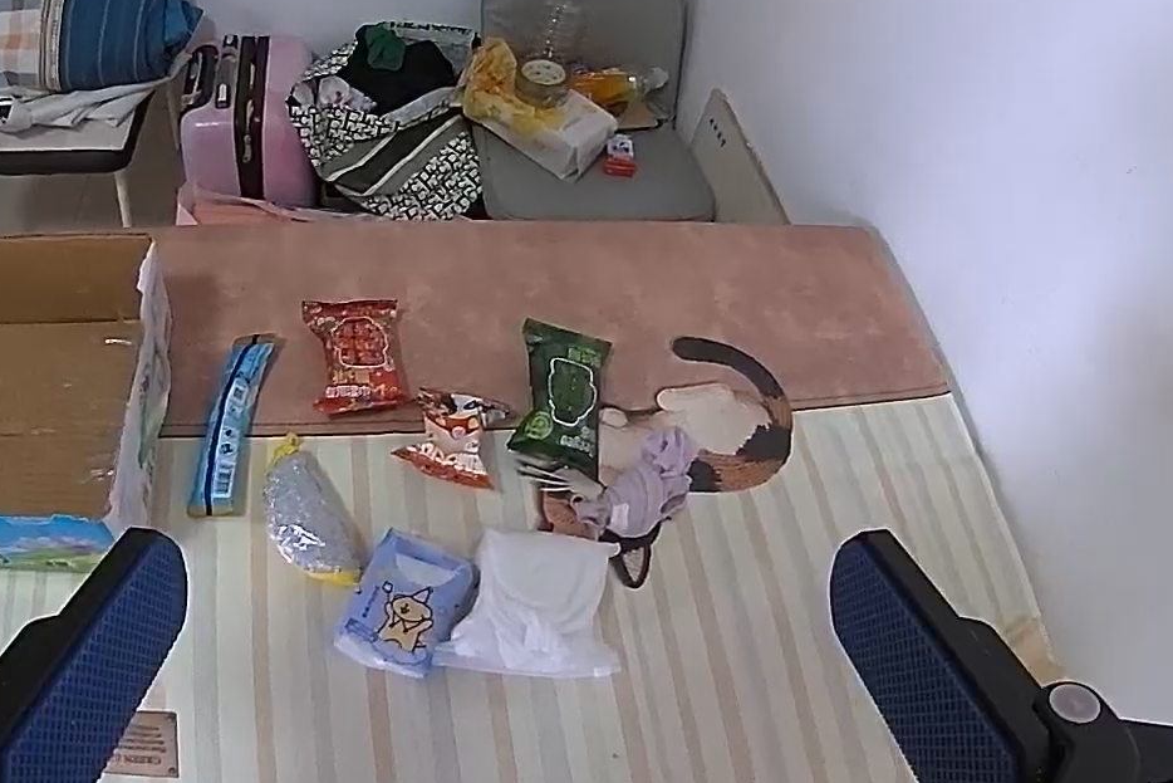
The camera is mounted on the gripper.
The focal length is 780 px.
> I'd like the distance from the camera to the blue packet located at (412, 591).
roughly 51.3 centimeters
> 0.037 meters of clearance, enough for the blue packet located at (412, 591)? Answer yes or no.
no
